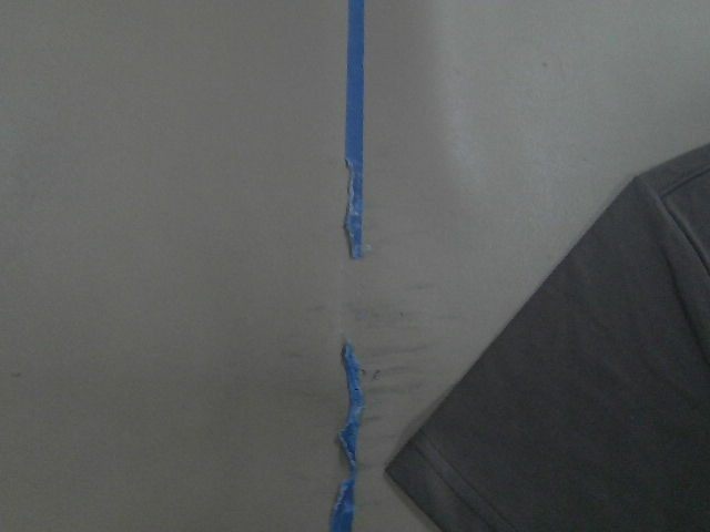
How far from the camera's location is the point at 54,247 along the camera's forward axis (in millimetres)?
247

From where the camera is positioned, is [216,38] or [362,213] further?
[216,38]

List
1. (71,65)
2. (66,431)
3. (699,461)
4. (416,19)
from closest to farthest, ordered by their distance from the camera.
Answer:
(66,431)
(699,461)
(71,65)
(416,19)

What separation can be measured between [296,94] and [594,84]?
18.8 centimetres

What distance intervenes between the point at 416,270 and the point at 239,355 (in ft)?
0.319

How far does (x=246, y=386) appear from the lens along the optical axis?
234 mm

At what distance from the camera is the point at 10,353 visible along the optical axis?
22.7 cm

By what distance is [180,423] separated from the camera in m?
0.225

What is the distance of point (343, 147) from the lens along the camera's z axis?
0.287 m

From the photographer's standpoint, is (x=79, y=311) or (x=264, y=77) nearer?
(x=79, y=311)

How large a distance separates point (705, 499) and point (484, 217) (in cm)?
17.0

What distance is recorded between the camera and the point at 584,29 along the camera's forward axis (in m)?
0.344

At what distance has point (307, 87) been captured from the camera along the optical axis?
0.983ft

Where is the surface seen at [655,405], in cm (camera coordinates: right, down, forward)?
(14.7, 6.7, 25.3)

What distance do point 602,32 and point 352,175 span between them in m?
0.209

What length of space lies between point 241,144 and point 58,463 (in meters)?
0.174

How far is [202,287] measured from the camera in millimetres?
248

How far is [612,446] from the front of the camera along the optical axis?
24.3 centimetres

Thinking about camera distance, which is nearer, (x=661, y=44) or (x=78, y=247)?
(x=78, y=247)

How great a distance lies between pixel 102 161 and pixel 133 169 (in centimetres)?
1.6

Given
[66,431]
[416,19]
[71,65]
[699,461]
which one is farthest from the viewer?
[416,19]

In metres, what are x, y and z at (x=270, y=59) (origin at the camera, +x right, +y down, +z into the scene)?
(-0.050, -0.124, 0.304)

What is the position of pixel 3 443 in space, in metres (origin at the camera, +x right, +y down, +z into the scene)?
(-0.146, 0.073, 0.213)
